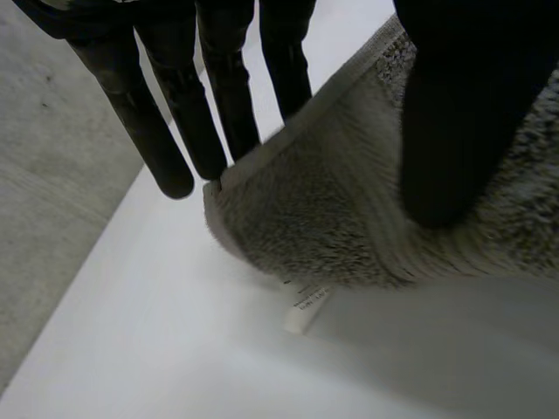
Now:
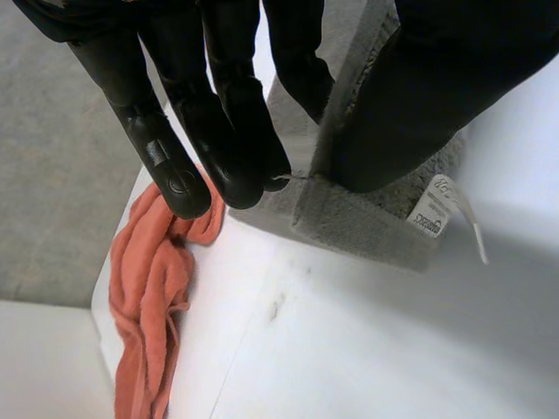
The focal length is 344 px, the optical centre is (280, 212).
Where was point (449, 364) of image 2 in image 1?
out of view
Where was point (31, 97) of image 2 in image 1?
out of view
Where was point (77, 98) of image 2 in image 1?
out of view
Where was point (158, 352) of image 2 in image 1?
out of view
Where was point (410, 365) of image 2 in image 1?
out of view
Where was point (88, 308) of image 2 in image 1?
out of view
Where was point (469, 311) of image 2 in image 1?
out of view
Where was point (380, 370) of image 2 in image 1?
out of view
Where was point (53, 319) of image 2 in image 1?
out of view
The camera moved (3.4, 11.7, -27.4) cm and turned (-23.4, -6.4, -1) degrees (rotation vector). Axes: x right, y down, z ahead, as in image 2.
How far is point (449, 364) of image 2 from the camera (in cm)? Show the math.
In image 1: out of view, so can't triangulate
Depth by eye ≈ 19.0 cm
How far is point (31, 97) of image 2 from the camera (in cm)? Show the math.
In image 1: out of view, so can't triangulate
Depth by eye ≈ 62.7 cm
